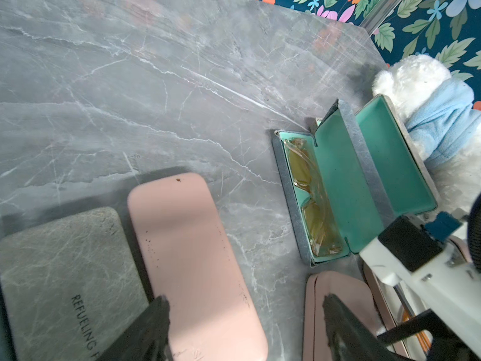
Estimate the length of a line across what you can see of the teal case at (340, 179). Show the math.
Real size ≈ 17.9 cm
Edge pixels: (288, 206), (411, 144)
Size in pixels = √((411 − 288)² + (206 − 144)²) = 138 px
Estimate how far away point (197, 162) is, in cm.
23.4
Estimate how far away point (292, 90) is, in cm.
35.2
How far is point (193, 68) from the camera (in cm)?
28.4
